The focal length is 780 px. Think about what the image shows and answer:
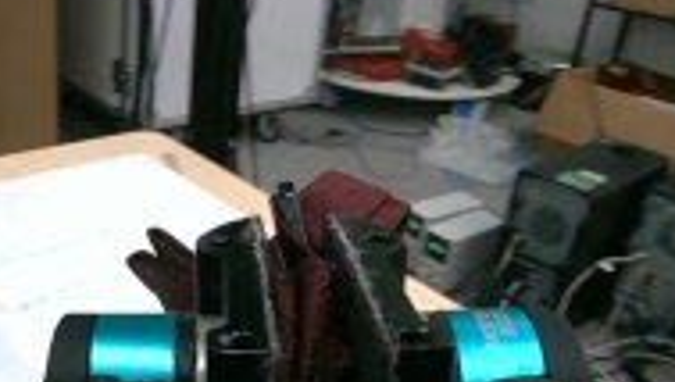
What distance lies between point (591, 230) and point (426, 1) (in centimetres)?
185.5

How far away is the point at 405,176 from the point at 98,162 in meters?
1.90

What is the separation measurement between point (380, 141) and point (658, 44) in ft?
3.94

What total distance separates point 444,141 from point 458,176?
30.0 centimetres

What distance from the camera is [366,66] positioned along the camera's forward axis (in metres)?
3.15

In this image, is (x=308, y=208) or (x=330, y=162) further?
(x=330, y=162)

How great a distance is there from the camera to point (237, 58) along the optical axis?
60.49 inches

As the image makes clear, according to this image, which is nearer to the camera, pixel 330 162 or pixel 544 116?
pixel 330 162

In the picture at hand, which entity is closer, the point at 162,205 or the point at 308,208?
the point at 308,208

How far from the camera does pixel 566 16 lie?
3.50m

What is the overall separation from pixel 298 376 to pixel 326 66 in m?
3.04

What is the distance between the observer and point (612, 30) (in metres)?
3.36

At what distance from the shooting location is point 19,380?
0.41 metres

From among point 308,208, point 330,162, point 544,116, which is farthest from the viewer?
point 544,116

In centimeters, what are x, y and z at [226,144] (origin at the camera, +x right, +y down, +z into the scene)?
(-23.2, -9.4, 159.9)

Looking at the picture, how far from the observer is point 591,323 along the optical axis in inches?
72.43

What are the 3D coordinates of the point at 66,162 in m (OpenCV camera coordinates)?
(-0.267, -0.029, 0.738)

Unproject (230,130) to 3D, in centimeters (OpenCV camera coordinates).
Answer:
(-22.3, -12.3, 159.1)

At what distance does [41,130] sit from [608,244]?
1.46 meters

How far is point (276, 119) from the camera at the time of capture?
2.84 metres

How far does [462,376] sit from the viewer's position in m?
0.08

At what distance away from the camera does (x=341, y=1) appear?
10.525 feet

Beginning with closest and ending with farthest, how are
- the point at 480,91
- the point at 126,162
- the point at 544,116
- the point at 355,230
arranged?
the point at 355,230
the point at 126,162
the point at 544,116
the point at 480,91
